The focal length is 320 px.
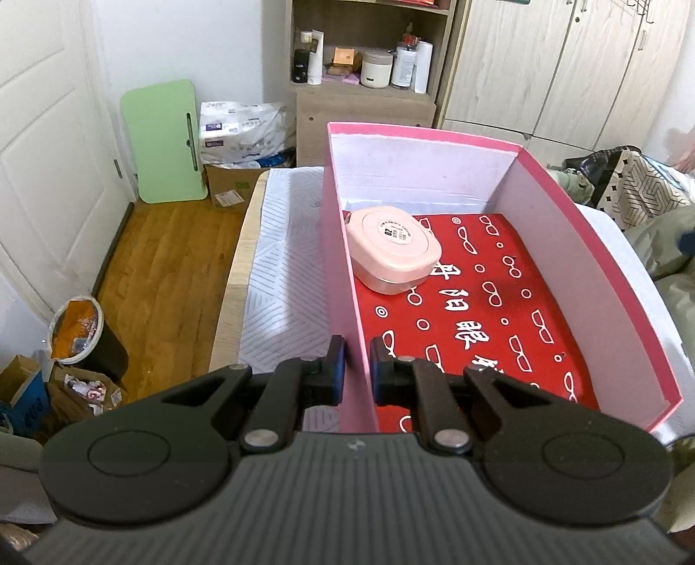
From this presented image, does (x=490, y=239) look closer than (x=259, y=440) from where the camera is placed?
No

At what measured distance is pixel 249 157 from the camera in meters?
1.130

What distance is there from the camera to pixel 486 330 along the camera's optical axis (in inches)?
9.23

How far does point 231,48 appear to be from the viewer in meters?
0.991

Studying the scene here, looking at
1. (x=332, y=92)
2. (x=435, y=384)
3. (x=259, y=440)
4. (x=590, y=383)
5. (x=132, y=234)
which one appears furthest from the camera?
(x=132, y=234)

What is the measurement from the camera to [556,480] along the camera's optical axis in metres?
0.041

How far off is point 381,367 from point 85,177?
4.489 feet

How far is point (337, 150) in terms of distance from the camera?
11.34 inches

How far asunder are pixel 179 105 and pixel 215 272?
716mm

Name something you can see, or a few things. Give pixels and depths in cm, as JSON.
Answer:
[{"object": "pink box", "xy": [599, 260], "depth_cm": 20.7}, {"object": "bin", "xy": [82, 334], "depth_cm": 66.1}, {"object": "round pink container", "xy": [393, 247], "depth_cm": 24.8}]

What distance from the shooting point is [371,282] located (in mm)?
251

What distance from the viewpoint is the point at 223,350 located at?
0.238 m

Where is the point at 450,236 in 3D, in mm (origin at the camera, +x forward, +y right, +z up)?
(307, 95, 34)

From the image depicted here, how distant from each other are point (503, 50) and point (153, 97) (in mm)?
1321

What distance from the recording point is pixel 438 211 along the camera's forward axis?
343mm

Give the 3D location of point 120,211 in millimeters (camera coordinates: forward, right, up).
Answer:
(1198, -1067, 277)

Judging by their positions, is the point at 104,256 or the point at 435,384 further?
the point at 104,256

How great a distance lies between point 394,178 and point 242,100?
1.174 meters
